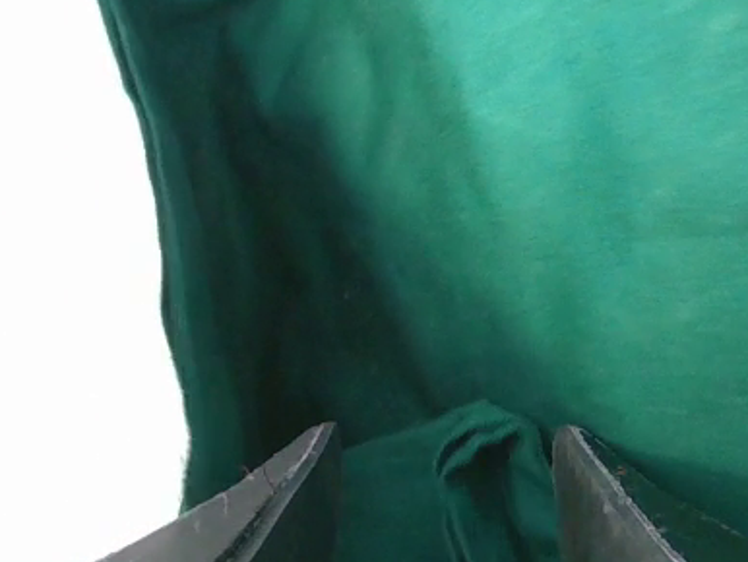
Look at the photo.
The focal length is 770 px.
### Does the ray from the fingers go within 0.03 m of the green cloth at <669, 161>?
no

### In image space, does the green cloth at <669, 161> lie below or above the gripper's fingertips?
above

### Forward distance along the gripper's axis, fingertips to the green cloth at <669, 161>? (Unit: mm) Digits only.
14

